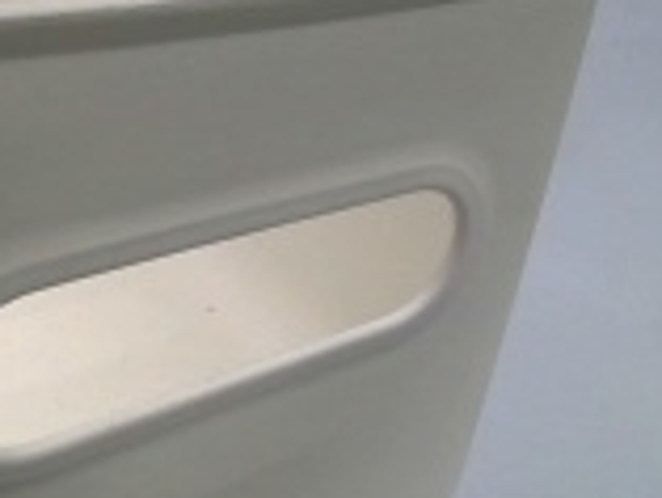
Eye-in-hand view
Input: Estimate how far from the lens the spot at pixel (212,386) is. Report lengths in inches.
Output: 5.8
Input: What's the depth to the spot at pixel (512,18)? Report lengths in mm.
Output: 151
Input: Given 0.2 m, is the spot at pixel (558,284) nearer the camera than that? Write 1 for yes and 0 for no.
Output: 0
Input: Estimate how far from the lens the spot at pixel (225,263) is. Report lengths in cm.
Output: 31.5
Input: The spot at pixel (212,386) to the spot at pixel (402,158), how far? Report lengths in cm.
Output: 4.8
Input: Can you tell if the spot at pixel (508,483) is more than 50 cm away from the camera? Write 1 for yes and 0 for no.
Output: 0
